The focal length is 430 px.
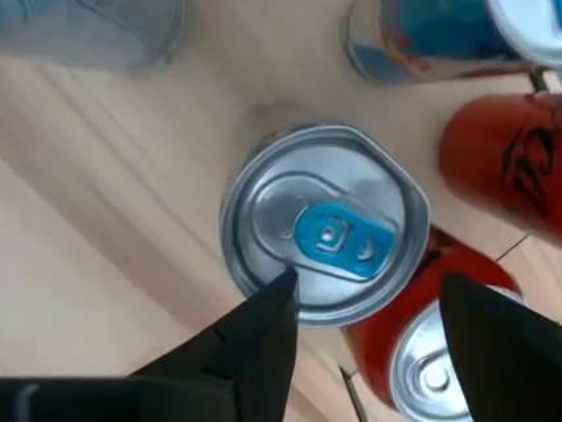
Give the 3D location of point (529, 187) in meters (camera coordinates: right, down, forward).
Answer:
(0.099, -0.010, 0.160)

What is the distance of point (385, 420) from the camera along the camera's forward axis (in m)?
0.339

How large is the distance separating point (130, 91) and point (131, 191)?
0.075 metres

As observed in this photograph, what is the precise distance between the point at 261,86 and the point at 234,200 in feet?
0.411

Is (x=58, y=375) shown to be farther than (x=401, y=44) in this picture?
Yes

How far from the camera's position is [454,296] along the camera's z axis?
0.303ft

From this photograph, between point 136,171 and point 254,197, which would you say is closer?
point 254,197

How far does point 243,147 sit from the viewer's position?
232mm

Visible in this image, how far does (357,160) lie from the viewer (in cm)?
11.7

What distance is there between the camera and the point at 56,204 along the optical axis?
10.84 inches

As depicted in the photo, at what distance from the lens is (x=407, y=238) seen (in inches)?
4.65

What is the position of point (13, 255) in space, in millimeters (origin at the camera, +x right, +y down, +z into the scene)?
(-161, 27, 281)

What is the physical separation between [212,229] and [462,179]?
159 millimetres

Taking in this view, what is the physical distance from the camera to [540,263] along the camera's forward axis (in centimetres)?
31.8

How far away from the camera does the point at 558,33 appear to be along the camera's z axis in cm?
10.1

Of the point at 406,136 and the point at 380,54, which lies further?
the point at 406,136

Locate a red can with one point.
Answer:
(444, 363)

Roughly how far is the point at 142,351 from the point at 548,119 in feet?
0.919
